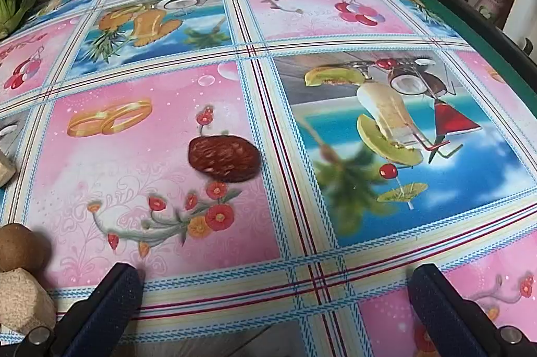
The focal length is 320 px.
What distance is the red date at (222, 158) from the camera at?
The camera is 14.5 centimeters from the red date at (222, 158).
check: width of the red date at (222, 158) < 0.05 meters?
Yes
